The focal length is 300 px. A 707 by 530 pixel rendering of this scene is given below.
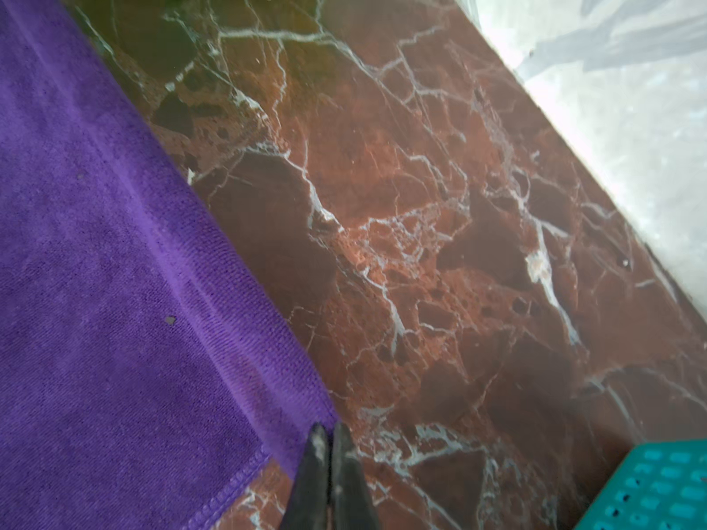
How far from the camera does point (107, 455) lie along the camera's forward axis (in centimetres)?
12.2

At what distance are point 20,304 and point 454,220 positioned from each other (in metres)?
0.249

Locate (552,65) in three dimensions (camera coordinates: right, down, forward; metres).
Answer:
(0.176, -0.168, 0.288)

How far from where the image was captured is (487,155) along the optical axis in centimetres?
24.5

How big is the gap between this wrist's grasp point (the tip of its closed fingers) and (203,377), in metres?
0.079

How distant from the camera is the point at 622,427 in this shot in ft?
0.696

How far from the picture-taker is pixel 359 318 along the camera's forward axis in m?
0.181

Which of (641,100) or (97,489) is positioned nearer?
(97,489)

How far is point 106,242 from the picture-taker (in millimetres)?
141

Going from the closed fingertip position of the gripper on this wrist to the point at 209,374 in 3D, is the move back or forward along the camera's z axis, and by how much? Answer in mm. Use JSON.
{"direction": "forward", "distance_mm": 48}

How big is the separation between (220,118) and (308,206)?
0.262 feet

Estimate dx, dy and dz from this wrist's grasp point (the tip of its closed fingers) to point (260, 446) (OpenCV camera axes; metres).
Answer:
(-0.035, 0.032, 0.048)

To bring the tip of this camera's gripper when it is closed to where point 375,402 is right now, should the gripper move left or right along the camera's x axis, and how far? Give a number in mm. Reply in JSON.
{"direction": "right", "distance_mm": 22}

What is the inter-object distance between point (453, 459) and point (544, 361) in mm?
88

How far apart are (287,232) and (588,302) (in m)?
0.220

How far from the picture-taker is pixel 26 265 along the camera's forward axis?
0.422 feet

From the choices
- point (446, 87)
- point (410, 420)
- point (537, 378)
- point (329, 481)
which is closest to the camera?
point (329, 481)

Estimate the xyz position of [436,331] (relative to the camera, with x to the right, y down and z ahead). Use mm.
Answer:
(51, 39, 193)

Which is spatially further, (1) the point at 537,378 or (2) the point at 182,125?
(1) the point at 537,378

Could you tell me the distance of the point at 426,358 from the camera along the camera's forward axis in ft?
0.612

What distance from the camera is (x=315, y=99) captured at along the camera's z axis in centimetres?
21.4

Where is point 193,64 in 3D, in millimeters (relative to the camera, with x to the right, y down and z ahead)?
(-110, -128, 195)

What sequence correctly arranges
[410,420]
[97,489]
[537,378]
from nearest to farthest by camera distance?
1. [97,489]
2. [410,420]
3. [537,378]

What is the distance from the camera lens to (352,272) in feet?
0.615

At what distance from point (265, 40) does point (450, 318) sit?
227 millimetres

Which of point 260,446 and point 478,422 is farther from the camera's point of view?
point 478,422

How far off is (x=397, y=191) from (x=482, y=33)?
18.4 centimetres
